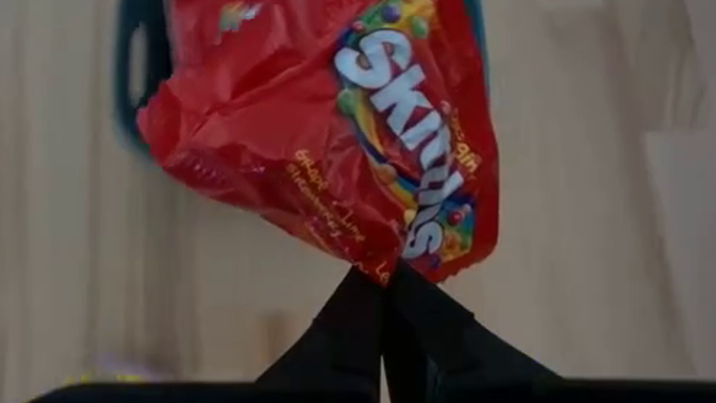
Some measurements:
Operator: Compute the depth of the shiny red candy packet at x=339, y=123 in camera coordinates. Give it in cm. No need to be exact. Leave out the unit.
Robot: 8
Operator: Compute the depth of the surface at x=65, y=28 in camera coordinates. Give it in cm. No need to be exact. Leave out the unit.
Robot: 24
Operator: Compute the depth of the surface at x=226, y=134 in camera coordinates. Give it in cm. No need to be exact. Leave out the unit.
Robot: 8
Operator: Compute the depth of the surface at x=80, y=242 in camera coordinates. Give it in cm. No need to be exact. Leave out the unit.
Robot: 22
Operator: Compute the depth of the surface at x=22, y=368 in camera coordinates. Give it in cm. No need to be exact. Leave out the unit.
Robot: 21
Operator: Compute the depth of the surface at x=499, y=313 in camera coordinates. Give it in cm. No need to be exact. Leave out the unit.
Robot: 25
